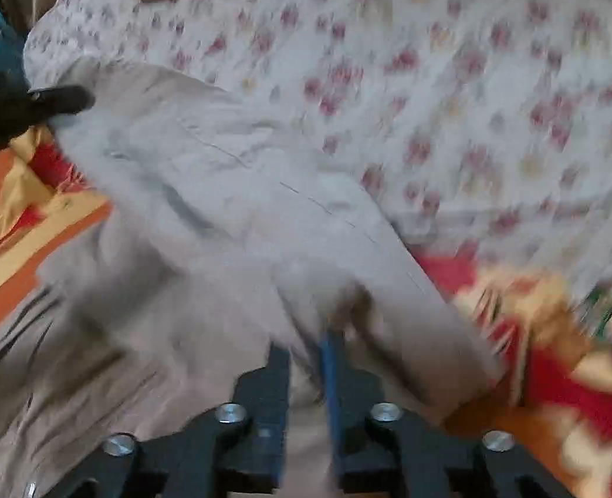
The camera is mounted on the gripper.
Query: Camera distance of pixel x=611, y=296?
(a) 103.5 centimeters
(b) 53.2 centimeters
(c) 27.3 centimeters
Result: (c)
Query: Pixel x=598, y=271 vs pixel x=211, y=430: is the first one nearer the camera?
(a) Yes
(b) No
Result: (b)
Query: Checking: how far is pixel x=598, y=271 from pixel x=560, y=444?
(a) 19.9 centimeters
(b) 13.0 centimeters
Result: (a)
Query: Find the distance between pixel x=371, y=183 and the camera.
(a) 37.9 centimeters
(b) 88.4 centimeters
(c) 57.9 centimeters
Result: (a)
